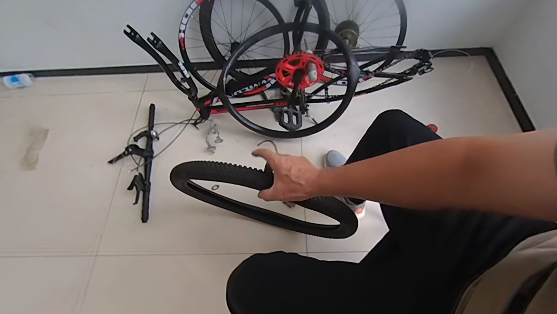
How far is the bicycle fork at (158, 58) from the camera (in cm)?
95.2
